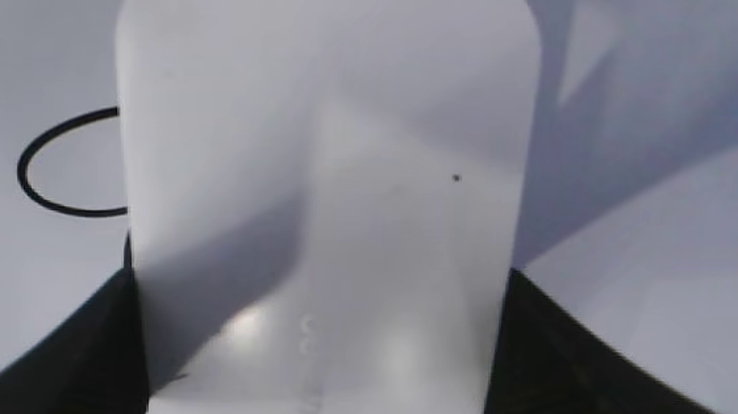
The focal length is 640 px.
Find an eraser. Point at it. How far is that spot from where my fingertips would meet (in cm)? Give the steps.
Where the fingertips would meet: pixel (314, 305), depth ≈ 12.1 cm
Eraser: pixel (324, 182), depth ≈ 10.4 cm
Ahead = object depth - fingertip depth = 10.4 - 12.1 = -1.7 cm
Right of the fingertips ≈ 0.2 cm
Down from the fingertips ≈ -2.4 cm
Distance = √(ahead² + right² + down²) = √((-1.7)² + 0.2² + (-2.4)²) = 2.9 cm
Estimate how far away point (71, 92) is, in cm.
14.2
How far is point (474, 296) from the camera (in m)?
0.108
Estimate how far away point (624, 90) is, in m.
0.125
